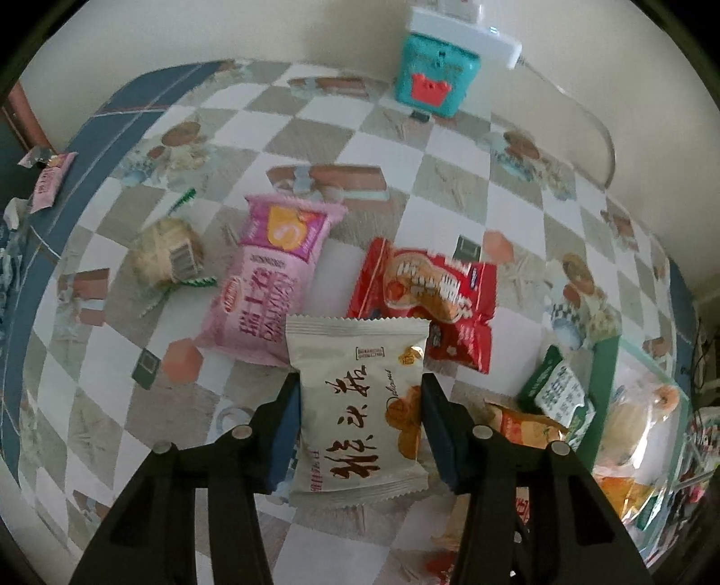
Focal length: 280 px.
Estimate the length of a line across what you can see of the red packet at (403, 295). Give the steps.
Physical size ≈ 8.2 cm
Edge pixels: (357, 282), (490, 319)
Size in the image = √((490 − 357)² + (319 − 282)²) = 138 px
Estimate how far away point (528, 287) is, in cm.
19.1
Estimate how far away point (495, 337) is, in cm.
17.5
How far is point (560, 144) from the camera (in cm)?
25.4
